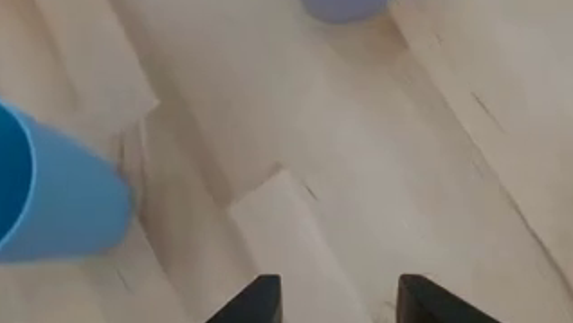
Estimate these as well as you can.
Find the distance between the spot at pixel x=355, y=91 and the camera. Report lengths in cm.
32.7cm.
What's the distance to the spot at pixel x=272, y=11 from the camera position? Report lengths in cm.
35.2cm.
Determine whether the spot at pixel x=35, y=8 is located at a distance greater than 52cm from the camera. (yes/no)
No.
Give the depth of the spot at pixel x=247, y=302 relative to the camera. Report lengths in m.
0.090m.
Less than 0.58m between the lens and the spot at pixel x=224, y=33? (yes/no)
Yes.
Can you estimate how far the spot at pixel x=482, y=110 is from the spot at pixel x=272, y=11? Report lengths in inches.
5.3in.
